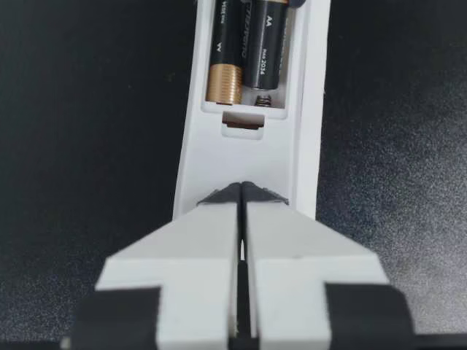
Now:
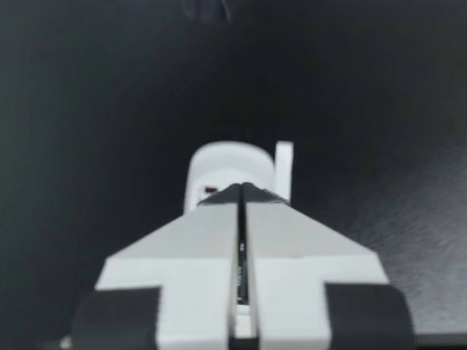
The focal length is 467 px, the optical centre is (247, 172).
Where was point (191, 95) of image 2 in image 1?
out of view
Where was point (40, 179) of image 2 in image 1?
out of view
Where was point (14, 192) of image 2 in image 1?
out of view
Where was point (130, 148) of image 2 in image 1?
out of view
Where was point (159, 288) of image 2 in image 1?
on the gripper
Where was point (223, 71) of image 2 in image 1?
out of view
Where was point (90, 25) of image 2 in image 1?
out of view
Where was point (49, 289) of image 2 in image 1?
[31, 102]
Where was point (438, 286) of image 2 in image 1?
out of view
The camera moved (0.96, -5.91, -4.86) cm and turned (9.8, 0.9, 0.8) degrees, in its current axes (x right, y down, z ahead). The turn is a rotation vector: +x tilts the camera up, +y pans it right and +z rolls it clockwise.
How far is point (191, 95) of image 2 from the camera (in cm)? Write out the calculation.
Match in image 1: out of view, so can't triangulate
Estimated depth ≈ 28.8 cm
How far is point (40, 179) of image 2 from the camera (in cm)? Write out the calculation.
Match in image 1: out of view, so can't triangulate
Estimated depth ≈ 27.2 cm
